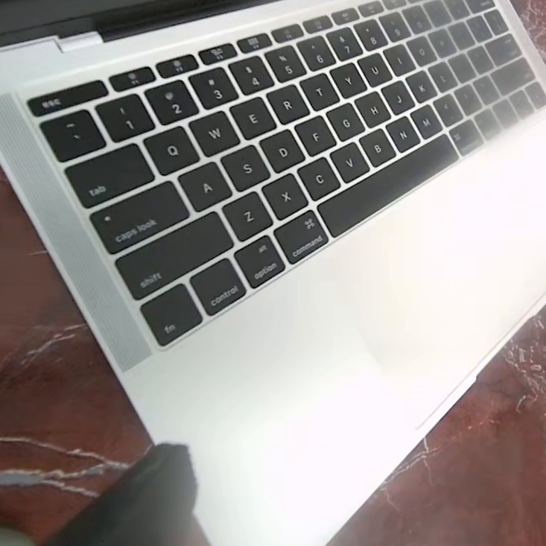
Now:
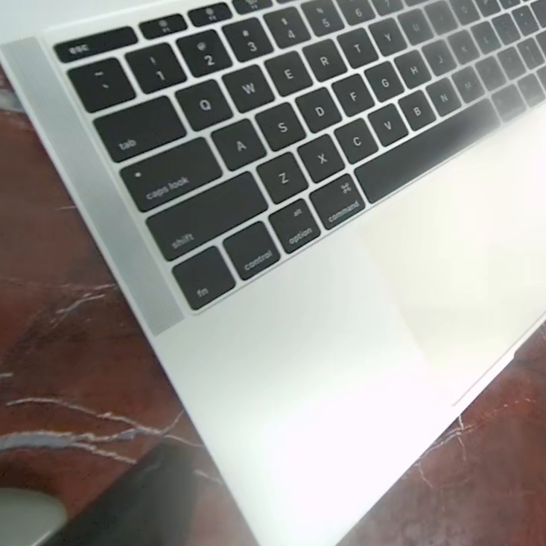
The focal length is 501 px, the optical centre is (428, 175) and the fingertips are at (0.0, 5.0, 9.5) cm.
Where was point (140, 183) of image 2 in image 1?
[109, 227]
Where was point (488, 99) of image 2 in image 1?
[446, 134]
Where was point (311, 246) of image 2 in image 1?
[276, 281]
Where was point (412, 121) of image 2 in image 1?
[373, 157]
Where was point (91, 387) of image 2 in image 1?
[61, 425]
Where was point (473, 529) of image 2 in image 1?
out of view
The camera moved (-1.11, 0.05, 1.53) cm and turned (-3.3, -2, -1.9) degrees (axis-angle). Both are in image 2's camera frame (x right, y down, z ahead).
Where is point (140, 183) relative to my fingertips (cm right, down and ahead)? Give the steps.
Same point in image 1: (109, 227)
Lens distortion: small
Without the rotation = (109, 227) rotated by (3.3, 2, 1.9) degrees = (133, 187)
Disparity in x = 133 - 140 = -7 px, too small to triangulate
Depth by eye ≈ 17.8 cm
Right of the camera = (x - centre x) × depth / focal length = (140 - 428) × 17.8 / 501 = -10.2 cm
Down from the camera = (y - centre y) × depth / focal length = (183 - 175) × 17.8 / 501 = 0.3 cm
From the fingertips = (right, down, depth) - fingertips = (-10.2, 0.3, 17.8) - (0.0, 5.0, 9.5) = (-10.2, -4.7, 8.3) cm
Between the fingers? no
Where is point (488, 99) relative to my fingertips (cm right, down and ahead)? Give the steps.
Same point in image 1: (446, 134)
Lens distortion: small
Without the rotation = (446, 134) rotated by (3.3, 2, 1.9) degrees = (466, 106)
Disparity in x = 466 - 488 = -22 px
Pixels from centre = 466 - 428 = 38 px
Depth = (focal length × move right - pixels from centre × move ahead) / disparity = (501 × (-1.11) - 38 × 1.53) / (-22) = (-556.11 - 58.14) / (-22) = -614.25 / (-22) = 27.9 cm
Right of the camera ≈ 3.3 cm
Down from the camera ≈ -4.0 cm
From the fingertips = (right, down, depth) - fingertips = (3.3, -4.0, 27.9) - (0.0, 5.0, 9.5) = (3.3, -9.0, 18.4) cm
Between the fingers? no
